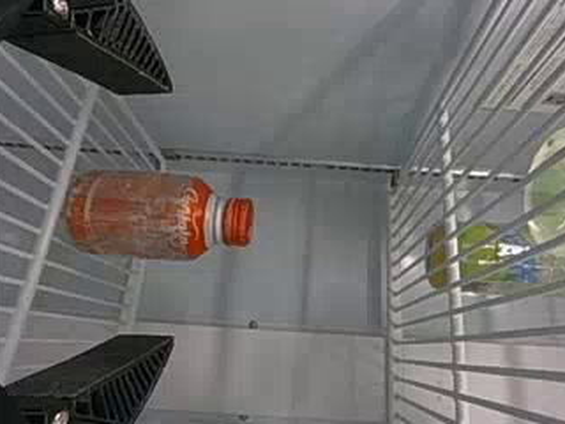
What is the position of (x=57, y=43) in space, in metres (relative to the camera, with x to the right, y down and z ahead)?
(-0.070, -0.053, 0.125)

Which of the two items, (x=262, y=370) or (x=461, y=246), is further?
(x=262, y=370)

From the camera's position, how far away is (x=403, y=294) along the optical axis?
0.423 meters

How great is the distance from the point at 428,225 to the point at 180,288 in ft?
0.963

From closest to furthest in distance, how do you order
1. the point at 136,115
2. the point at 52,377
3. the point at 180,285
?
the point at 52,377
the point at 136,115
the point at 180,285

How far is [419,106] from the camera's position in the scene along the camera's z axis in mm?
331

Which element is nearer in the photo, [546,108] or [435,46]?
[435,46]

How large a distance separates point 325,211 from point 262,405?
0.742 feet

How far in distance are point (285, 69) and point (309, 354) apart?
0.931ft

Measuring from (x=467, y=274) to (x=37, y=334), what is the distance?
42.1cm

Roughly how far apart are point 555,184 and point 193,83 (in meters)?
0.281

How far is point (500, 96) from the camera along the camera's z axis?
305 mm

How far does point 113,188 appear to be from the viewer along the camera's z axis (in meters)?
0.281

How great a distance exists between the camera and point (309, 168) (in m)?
0.462

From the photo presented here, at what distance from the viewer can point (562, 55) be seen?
257 millimetres

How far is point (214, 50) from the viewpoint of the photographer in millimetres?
294

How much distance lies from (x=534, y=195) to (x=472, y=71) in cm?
14.5

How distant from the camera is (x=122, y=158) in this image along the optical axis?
428 mm

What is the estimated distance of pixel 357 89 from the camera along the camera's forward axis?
12.58 inches

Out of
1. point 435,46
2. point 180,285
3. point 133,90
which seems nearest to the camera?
point 133,90

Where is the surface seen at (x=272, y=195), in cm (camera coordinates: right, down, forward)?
(-1.1, -2.1, 48.1)

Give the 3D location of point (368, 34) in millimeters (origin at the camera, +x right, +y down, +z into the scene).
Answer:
(60, -124, 261)

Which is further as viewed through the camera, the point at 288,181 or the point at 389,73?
the point at 288,181
